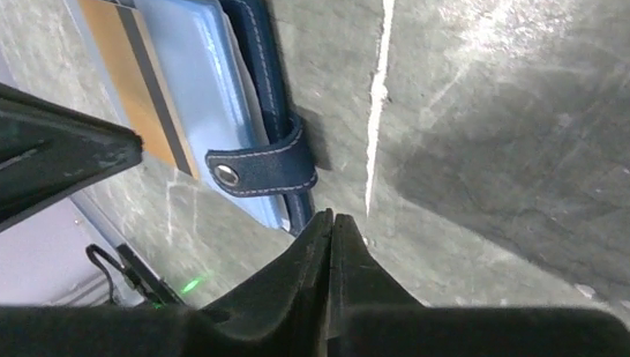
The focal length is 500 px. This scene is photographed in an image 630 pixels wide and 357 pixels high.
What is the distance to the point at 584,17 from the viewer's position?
0.279 ft

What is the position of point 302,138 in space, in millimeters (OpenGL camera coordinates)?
(-4, 14, -172)

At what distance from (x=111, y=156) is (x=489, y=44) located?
0.181 meters

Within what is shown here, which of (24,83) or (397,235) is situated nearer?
(397,235)

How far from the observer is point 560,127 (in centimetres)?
10.0

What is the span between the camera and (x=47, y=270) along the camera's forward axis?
786 millimetres

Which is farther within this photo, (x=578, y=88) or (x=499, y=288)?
(x=499, y=288)

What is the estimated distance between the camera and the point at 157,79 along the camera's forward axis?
216 millimetres

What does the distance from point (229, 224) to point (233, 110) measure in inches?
4.83

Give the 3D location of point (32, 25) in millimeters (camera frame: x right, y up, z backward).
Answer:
(-211, 115, -386)

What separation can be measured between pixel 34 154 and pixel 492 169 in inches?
7.34

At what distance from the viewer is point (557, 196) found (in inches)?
4.34

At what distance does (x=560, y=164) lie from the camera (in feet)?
0.345

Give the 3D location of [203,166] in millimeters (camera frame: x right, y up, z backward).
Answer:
(-50, 5, -233)

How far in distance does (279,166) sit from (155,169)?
19.3 centimetres

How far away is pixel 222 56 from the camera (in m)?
0.166

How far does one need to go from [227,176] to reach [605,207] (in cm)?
12.4

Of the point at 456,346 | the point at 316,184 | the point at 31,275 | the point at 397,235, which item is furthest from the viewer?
the point at 31,275

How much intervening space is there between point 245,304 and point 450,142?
0.233 ft

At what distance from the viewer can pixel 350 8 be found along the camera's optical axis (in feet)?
0.419

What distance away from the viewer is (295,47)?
0.507 feet

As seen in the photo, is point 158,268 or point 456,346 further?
point 158,268

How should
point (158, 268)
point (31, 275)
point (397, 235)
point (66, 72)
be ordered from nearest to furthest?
point (397, 235)
point (66, 72)
point (158, 268)
point (31, 275)
